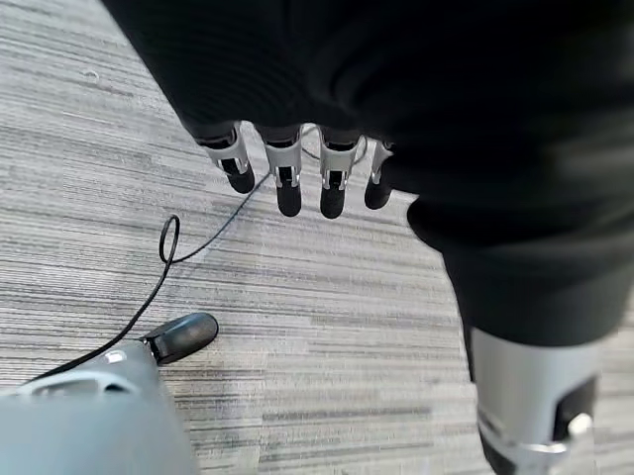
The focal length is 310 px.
### What's the depth to point (549, 343)?
70 mm

### Determine whether point (131, 448) is located at a distance greater than 400 mm from the camera. True or false?
false

### Range to point (257, 52)?
66 mm

### Assess if point (247, 226) is at a larger distance from the camera than point (372, 118). True or false?
true

### What's the distance from my viewpoint to point (83, 422)?
195 mm

### Could you estimate how far point (503, 280) is from the camera?
61 mm

